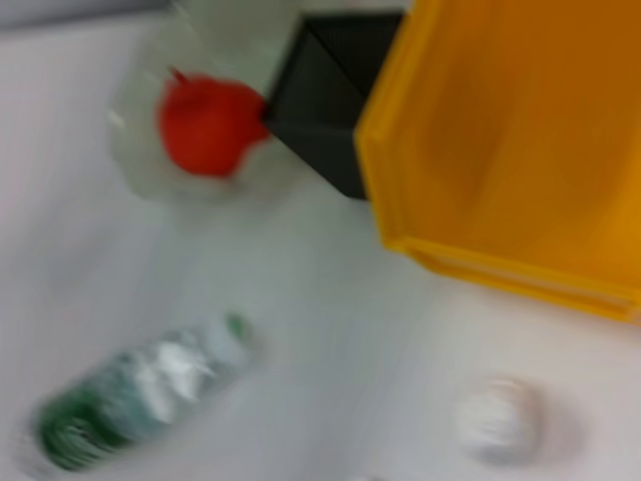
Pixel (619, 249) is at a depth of 320mm.
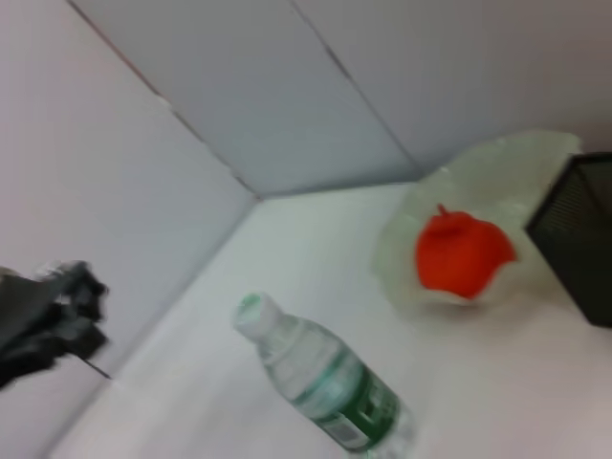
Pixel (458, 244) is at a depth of 508mm.
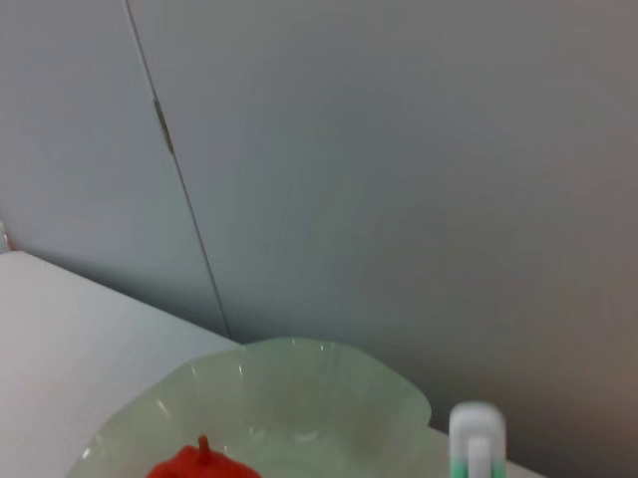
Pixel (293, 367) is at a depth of 424mm.
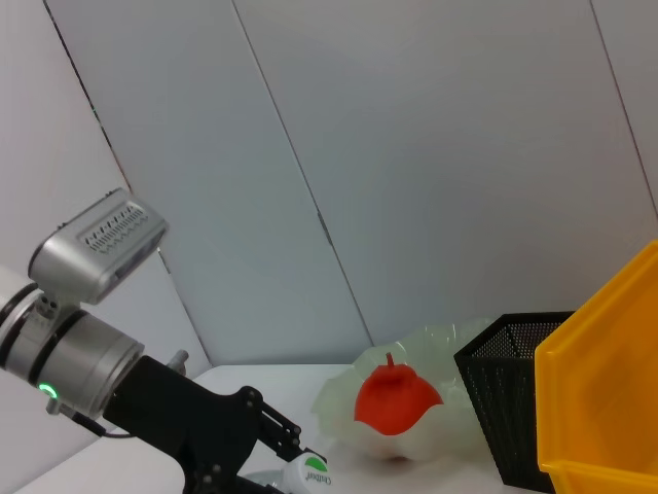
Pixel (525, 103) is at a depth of 587mm.
